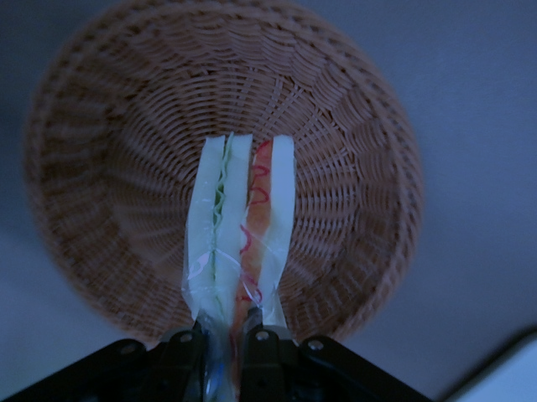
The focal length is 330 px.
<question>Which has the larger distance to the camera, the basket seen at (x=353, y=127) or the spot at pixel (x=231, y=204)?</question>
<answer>basket seen at (x=353, y=127)</answer>
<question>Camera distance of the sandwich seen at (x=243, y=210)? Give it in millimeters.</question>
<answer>165</answer>
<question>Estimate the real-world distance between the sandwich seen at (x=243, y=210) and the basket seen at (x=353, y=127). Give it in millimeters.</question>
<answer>113</answer>
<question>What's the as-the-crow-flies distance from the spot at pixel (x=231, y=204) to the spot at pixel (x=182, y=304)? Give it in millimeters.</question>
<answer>186</answer>
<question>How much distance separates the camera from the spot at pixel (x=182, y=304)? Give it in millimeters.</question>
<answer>311</answer>
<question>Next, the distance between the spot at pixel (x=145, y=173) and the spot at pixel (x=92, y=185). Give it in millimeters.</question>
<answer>49</answer>
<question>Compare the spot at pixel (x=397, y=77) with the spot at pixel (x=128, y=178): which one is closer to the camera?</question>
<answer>spot at pixel (x=397, y=77)</answer>
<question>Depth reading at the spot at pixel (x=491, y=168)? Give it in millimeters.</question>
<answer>252</answer>
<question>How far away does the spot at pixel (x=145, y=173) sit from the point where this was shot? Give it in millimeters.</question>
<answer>273</answer>
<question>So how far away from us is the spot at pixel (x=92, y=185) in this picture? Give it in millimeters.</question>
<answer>276</answer>
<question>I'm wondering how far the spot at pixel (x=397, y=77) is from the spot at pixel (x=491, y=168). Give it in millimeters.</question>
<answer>103</answer>
